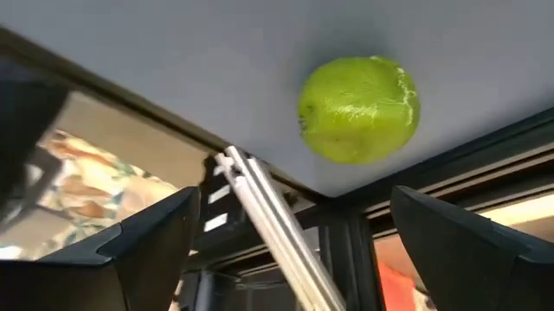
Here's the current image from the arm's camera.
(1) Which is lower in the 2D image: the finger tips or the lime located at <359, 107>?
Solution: The finger tips are lower in the 2D image.
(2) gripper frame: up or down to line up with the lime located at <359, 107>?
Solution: In the gripper frame, the vertical direction toward the lime located at <359, 107> is up.
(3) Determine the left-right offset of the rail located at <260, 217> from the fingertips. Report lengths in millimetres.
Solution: 22 mm to the left to line up with the rail located at <260, 217>.
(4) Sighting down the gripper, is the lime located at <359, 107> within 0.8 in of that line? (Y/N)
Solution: N.
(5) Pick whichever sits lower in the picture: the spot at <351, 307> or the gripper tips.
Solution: In the picture, the spot at <351, 307> appears lower than the gripper tips.
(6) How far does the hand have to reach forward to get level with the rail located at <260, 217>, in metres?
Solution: About 0.078 m, forward only.
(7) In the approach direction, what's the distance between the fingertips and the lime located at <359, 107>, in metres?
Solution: 0.025 m ahead.
